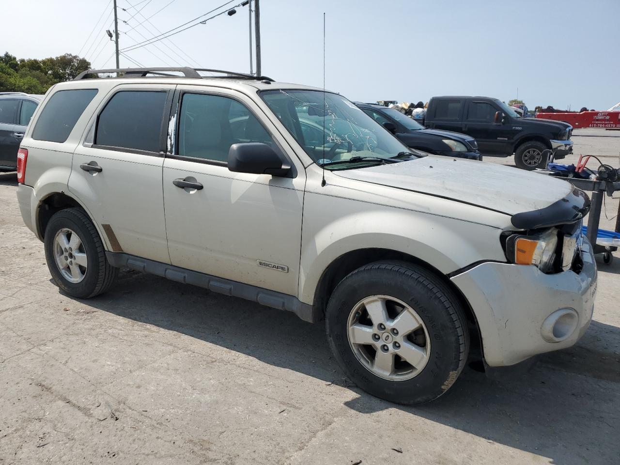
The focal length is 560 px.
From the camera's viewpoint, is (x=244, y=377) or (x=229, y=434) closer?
(x=229, y=434)

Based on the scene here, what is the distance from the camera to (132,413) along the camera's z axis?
316 cm

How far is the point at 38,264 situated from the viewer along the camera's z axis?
6.00 meters

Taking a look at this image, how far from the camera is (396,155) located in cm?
417

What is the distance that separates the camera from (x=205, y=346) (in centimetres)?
407

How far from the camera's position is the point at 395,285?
122 inches

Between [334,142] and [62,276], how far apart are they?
2802 mm

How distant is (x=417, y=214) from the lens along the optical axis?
10.1 ft

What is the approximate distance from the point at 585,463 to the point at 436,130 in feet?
33.4

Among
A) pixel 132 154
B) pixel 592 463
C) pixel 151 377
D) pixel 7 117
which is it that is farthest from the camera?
pixel 7 117

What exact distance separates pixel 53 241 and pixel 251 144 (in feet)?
8.26

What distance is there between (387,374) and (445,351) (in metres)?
0.42

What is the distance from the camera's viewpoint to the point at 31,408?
322 cm

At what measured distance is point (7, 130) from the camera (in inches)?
433

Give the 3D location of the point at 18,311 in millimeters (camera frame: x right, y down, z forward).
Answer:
(-2452, 662, 4676)

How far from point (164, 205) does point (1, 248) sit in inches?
144

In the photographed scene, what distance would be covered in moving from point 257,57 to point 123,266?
831 inches

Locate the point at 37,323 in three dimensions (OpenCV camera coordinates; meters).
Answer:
(-2.17, 0.72, 4.41)

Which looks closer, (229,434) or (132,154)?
(229,434)

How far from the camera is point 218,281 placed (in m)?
3.99

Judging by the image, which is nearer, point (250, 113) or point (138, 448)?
point (138, 448)

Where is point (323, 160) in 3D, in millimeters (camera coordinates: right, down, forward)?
(87, -470, 3609)

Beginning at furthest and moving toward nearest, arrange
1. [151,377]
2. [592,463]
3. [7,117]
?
[7,117], [151,377], [592,463]
